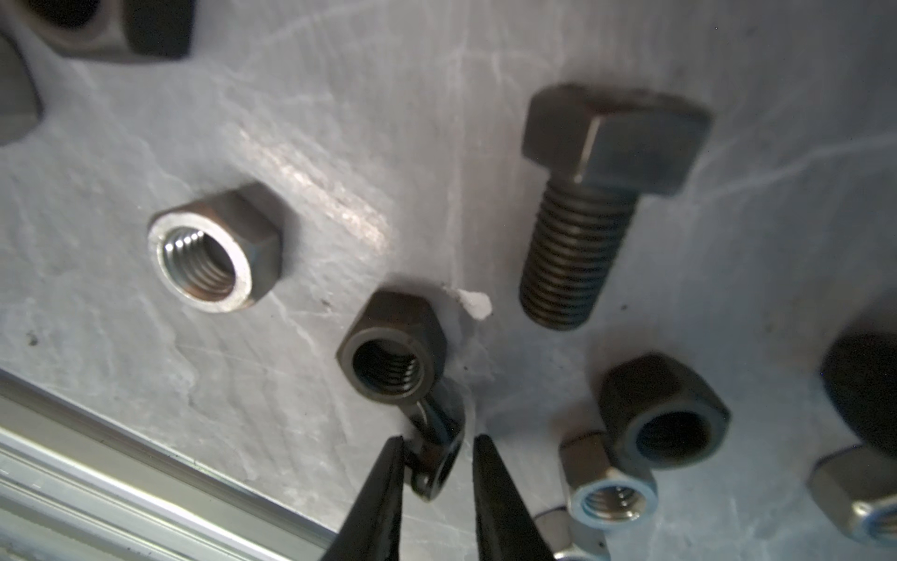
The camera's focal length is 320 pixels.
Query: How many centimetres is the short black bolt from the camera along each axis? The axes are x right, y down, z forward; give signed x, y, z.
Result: 2.3, -1.6, 4.1
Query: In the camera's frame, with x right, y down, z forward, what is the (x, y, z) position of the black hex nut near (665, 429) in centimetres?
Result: 5.7, 3.7, 7.9
